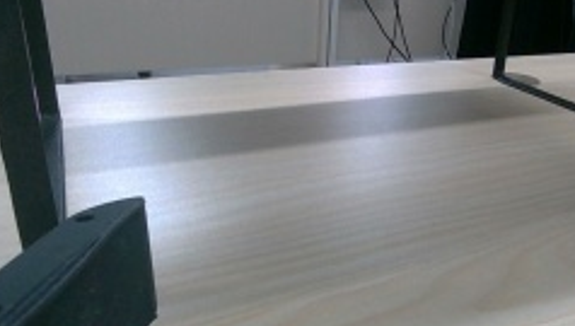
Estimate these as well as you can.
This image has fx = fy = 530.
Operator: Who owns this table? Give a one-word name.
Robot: I can't tell from the photo who owns it.
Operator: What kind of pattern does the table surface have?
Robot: It has a pale wood-grain pattern with fine streaks.
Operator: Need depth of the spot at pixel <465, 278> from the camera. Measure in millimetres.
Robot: Around 181 mm
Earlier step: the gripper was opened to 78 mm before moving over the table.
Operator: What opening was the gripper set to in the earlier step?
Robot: The gripper was opened to 78 mm.
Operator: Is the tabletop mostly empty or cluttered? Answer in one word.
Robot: Empty
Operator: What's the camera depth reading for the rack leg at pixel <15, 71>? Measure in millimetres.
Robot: Around 129 mm
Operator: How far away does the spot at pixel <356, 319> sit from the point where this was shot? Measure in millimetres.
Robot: Around 162 mm
